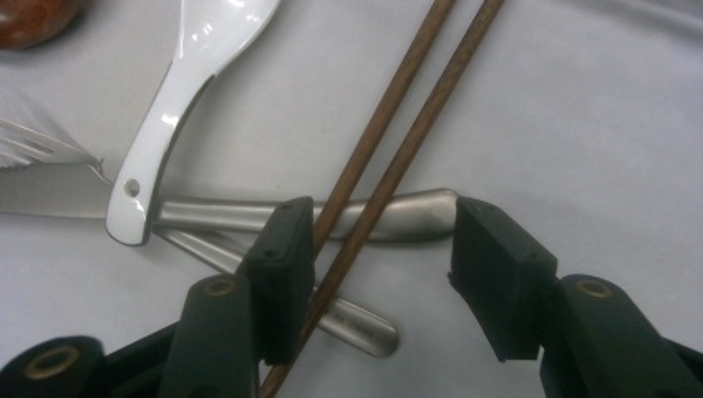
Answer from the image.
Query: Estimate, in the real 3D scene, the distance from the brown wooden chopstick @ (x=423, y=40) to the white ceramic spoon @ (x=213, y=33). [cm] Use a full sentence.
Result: In the real scene, the brown wooden chopstick @ (x=423, y=40) and the white ceramic spoon @ (x=213, y=33) are separated by 8.0 cm, point to point.
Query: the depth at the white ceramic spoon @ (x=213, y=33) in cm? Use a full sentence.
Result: The range from the camera to the white ceramic spoon @ (x=213, y=33) is 13.7 cm.
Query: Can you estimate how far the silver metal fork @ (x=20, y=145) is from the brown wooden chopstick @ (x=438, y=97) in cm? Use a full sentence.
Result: A string stretched from the brown wooden chopstick @ (x=438, y=97) to the silver metal fork @ (x=20, y=145) would measure 17.8 cm.
